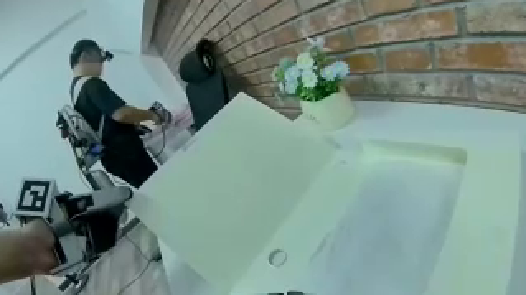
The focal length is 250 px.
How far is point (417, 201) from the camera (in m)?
0.314
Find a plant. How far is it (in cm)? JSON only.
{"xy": [307, 78], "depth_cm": 48.0}
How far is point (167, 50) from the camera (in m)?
1.848
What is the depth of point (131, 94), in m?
2.228
